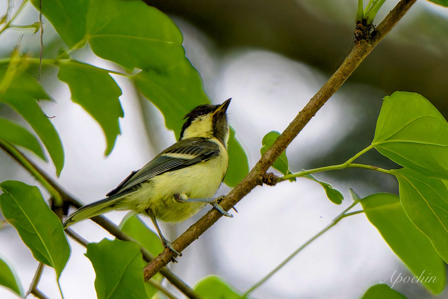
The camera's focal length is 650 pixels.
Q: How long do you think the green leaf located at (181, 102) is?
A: 81 mm
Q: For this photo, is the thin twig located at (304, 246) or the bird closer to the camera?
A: the thin twig
